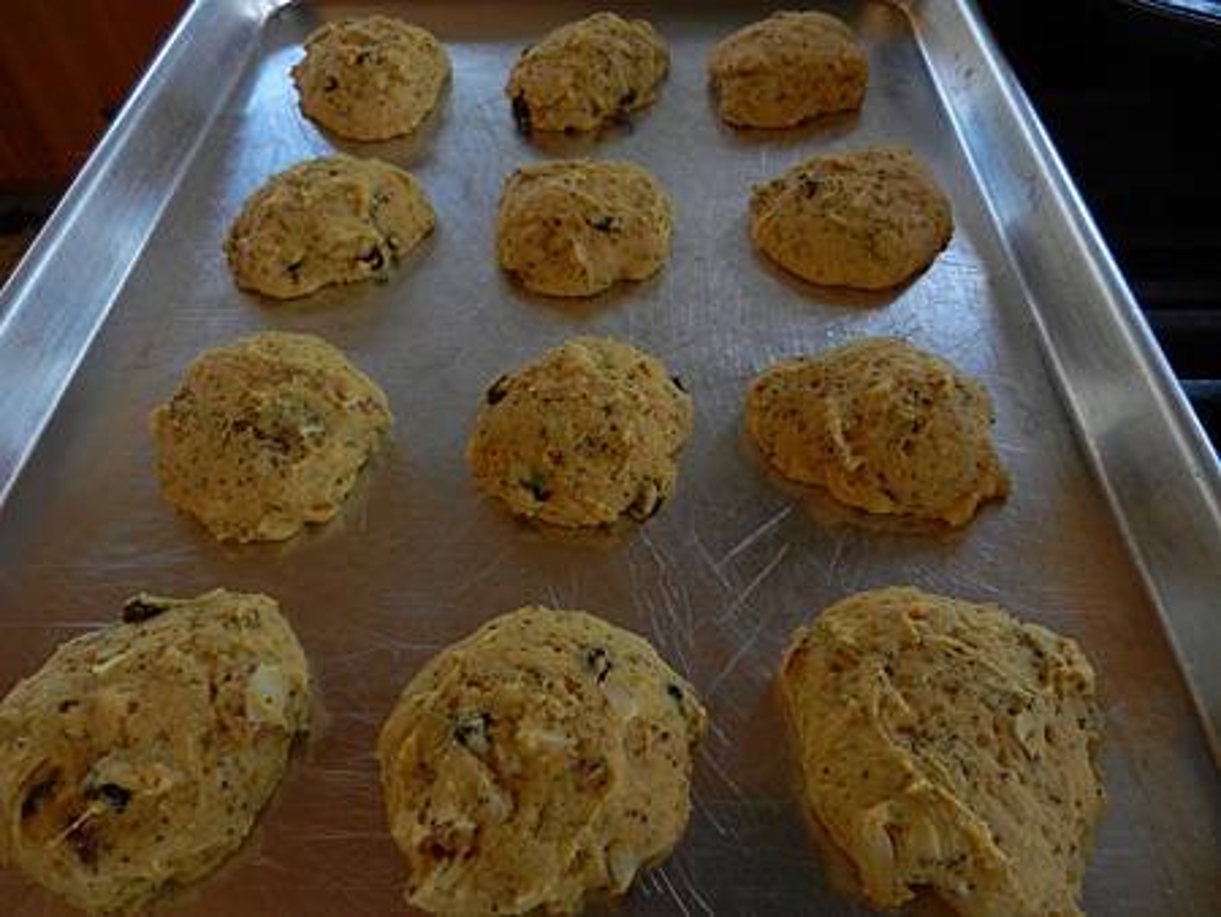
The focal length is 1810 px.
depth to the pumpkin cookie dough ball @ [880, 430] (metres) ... 0.48
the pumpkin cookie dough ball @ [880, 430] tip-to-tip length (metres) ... 0.07
